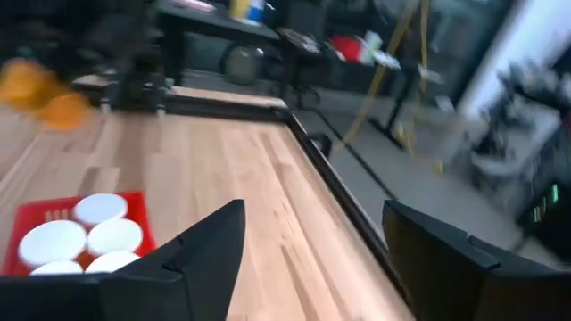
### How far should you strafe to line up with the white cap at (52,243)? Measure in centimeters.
Looks like 21.8 centimeters to the left.

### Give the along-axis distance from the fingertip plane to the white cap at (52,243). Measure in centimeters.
11.1 centimeters from the fingertips.

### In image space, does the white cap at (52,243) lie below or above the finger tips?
The white cap at (52,243) appears below the finger tips in the image.

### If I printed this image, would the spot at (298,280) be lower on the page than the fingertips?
Yes.

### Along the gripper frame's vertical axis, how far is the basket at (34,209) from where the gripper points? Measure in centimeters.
Go 9.5 centimeters down.

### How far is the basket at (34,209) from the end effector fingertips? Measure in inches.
I estimate 13.1 inches.

